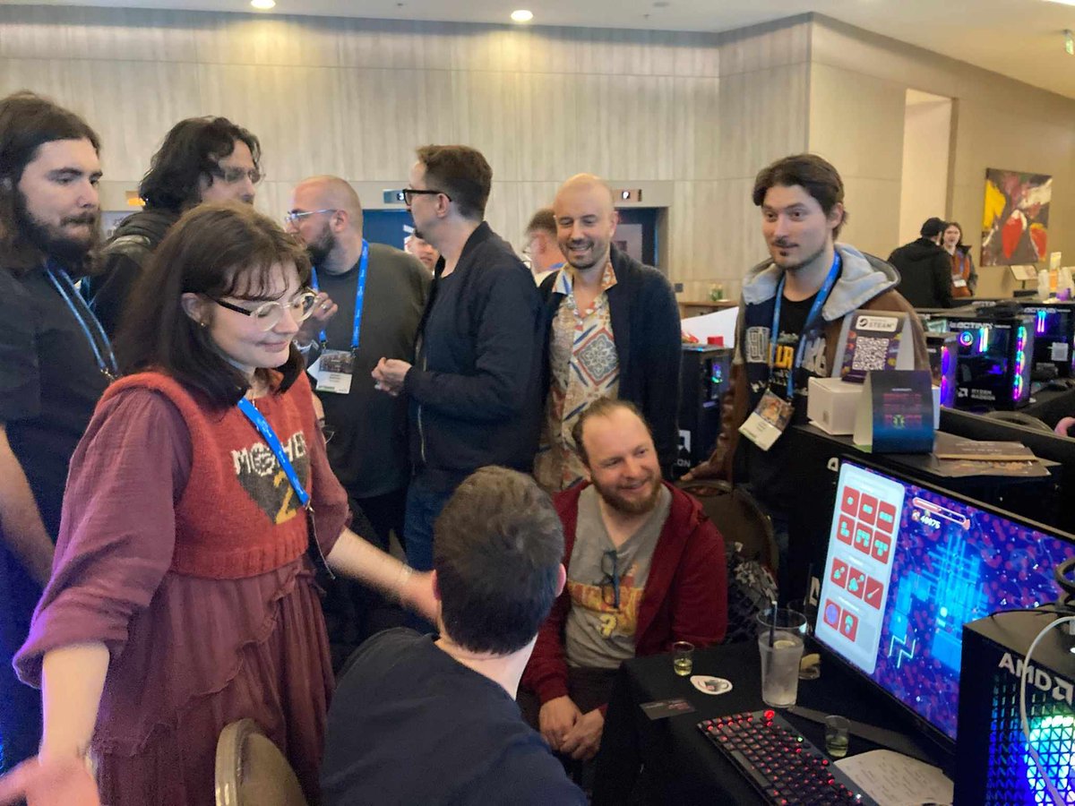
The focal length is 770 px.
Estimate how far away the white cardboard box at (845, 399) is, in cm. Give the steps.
Opposite edges: (806, 406), (939, 406)
Actual size ≈ 24.7 cm
Size in pixels = 939 - 806 = 133 px
Depth = focal length * actual size / size in pixels = 770 * 24.7 / 133 = 143.0 cm
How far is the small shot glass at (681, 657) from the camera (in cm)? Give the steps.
Opposite edges: (682, 641), (682, 677)
Actual size ≈ 6.6 cm
Size in pixels = 677 - 641 = 36 px
Depth = focal length * actual size / size in pixels = 770 * 6.6 / 36 = 141.2 cm
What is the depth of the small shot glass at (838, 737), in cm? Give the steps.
Opposite edges: (837, 715), (837, 758)
Actual size ≈ 6.5 cm
Size in pixels = 758 - 715 = 43 px
Depth = focal length * actual size / size in pixels = 770 * 6.5 / 43 = 116.4 cm
